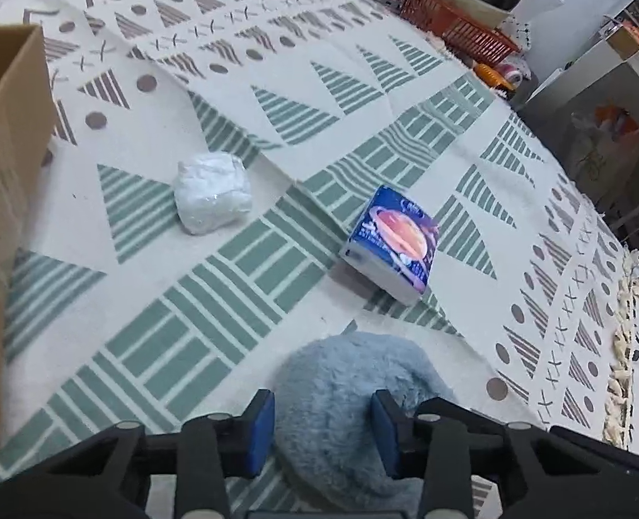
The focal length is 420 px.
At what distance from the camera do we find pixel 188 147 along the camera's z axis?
25.5cm

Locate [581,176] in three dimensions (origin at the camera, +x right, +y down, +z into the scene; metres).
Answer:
(0.550, -0.189, 0.742)

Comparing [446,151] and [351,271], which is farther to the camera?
[446,151]

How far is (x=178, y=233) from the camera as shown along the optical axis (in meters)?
0.225

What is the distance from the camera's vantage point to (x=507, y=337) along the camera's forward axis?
0.284m

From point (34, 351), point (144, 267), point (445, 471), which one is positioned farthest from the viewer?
point (144, 267)

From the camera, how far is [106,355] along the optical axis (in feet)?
0.574

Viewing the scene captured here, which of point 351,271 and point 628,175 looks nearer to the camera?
point 351,271

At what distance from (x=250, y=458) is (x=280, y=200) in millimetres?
187

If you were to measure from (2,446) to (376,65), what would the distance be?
0.446 meters

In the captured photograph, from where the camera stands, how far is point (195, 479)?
0.068m

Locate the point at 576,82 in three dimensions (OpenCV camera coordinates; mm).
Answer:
(383, -279, 499)

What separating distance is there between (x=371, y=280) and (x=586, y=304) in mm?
286

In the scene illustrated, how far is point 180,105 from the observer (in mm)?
260

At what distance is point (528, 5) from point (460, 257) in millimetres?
632

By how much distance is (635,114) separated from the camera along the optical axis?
63.9cm

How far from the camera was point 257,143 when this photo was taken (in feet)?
0.902

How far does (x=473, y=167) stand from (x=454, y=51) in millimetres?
295

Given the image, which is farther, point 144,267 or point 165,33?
point 165,33

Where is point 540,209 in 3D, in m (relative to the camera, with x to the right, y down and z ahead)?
(0.228, -0.057, 0.387)

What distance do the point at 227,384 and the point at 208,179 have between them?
110mm

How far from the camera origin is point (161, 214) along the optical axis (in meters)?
0.228

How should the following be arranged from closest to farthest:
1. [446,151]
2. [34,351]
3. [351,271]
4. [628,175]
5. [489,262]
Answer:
1. [34,351]
2. [351,271]
3. [489,262]
4. [446,151]
5. [628,175]
